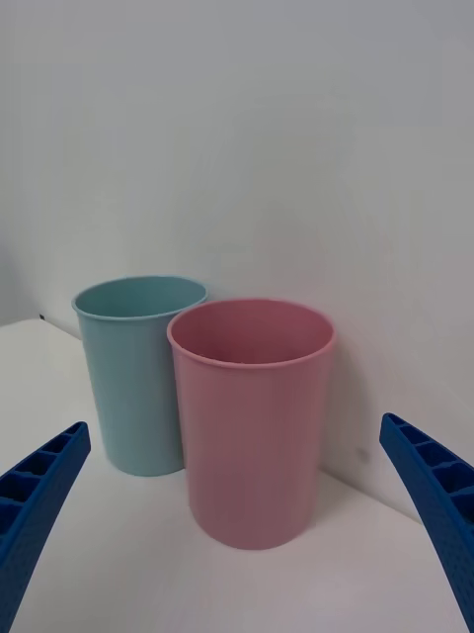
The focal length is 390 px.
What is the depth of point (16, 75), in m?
0.727
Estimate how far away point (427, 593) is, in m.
0.352
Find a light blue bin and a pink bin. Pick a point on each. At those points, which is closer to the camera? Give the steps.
Light blue bin: pixel (128, 357), depth ≈ 42.1 cm
Pink bin: pixel (251, 397), depth ≈ 32.1 cm
Depths: 32.1 < 42.1
Closer to the camera: pink bin
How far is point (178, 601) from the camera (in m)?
0.349
